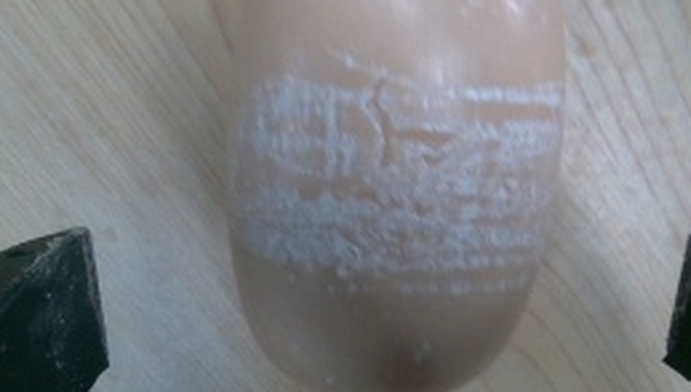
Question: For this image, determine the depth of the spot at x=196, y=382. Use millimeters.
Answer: Approx. 132 mm

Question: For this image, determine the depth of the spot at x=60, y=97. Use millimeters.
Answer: Approx. 119 mm

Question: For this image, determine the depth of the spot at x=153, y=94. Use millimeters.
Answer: Approx. 118 mm

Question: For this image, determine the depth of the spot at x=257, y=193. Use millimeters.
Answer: Approx. 80 mm

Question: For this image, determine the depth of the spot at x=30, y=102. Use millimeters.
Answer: Approx. 119 mm

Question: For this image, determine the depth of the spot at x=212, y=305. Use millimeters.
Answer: Approx. 128 mm

